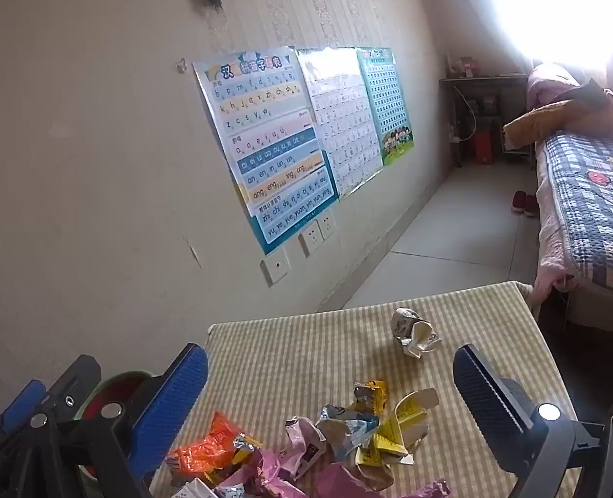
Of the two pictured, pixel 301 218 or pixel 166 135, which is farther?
pixel 301 218

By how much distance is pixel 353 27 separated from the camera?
1.086 meters

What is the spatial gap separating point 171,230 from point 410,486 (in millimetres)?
682

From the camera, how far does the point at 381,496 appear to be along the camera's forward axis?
195mm

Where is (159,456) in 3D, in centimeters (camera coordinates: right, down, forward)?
(-4.6, 6.1, 6.6)

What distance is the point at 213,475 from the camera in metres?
0.257

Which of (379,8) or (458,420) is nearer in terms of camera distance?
(458,420)

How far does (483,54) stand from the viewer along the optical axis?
1829mm

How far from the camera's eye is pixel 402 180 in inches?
59.55

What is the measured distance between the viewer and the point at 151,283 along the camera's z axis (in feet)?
2.118

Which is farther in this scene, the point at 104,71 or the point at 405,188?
the point at 405,188

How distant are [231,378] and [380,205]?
3.650 feet

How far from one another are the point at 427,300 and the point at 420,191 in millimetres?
1405

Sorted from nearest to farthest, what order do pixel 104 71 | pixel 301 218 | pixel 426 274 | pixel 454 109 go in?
pixel 104 71 → pixel 301 218 → pixel 426 274 → pixel 454 109

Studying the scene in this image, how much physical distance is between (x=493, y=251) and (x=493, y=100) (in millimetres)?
1566

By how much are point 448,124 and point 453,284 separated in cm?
157.2

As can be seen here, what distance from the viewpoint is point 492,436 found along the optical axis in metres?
0.063

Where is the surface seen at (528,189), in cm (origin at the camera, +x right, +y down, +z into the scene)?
(142.6, -41.4, 155.0)

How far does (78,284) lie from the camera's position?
510 millimetres

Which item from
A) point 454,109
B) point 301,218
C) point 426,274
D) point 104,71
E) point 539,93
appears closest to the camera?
point 104,71

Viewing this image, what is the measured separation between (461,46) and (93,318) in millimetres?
2925

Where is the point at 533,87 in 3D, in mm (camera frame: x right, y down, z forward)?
(1459, -1107, 1359)

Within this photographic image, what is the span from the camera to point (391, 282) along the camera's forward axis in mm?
1242
